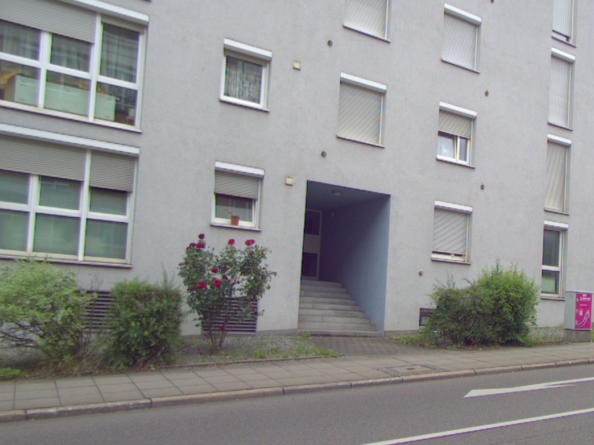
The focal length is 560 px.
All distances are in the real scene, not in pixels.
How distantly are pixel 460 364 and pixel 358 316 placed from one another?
5.35 metres

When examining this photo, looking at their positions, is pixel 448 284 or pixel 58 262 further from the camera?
pixel 448 284

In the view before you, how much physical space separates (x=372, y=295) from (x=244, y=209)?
13.8 ft

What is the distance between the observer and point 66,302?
30.3 ft

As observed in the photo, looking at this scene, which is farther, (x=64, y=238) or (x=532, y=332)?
(x=532, y=332)

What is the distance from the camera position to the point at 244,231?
13154mm

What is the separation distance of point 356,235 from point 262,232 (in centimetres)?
377

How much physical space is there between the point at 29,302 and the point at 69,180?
12.0 feet

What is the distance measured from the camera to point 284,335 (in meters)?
12.8

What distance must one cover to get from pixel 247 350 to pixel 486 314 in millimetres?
5740

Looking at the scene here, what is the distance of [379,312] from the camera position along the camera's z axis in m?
14.6

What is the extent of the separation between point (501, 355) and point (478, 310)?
183 centimetres

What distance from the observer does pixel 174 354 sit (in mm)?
10242

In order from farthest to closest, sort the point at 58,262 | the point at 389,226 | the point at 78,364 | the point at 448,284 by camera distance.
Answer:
the point at 389,226, the point at 448,284, the point at 58,262, the point at 78,364

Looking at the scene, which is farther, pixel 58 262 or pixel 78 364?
pixel 58 262

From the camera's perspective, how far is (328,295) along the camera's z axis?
15.7 m

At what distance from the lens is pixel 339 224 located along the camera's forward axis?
17.2 m

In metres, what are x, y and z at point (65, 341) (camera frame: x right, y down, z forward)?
(-3.67, 1.84, 9.28)

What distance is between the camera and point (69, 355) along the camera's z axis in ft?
30.7

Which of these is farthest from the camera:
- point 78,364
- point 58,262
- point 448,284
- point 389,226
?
point 389,226

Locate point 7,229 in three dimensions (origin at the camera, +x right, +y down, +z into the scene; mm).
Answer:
(-5531, 168, 11487)

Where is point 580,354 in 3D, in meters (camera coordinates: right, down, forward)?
(5.94, 2.66, 11.06)

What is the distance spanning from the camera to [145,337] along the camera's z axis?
9634 mm
